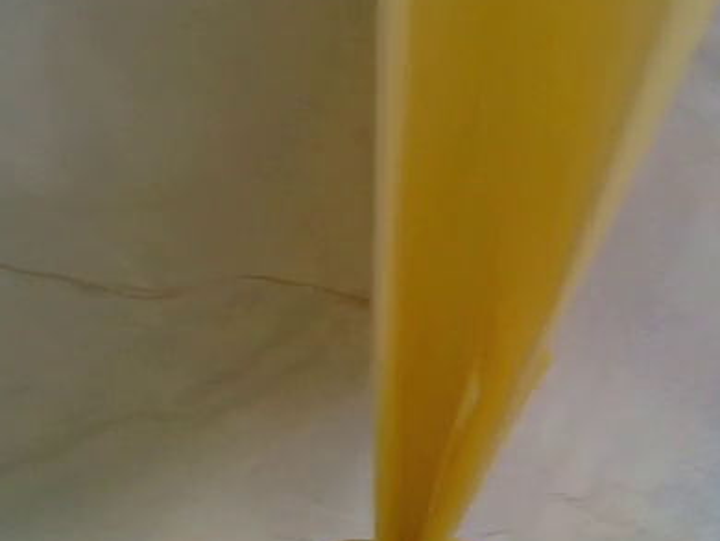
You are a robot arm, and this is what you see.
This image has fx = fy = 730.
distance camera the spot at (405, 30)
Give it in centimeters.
11.2 centimetres
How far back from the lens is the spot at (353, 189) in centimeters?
11.5 centimetres
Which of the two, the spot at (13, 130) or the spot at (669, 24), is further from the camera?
The spot at (669, 24)
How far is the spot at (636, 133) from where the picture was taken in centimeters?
15.4 centimetres
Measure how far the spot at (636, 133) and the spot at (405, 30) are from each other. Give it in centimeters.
6.8 centimetres
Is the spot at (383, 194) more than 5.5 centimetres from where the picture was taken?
Yes
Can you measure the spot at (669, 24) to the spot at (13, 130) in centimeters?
13.1 centimetres
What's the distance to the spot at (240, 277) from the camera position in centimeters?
10.7 centimetres
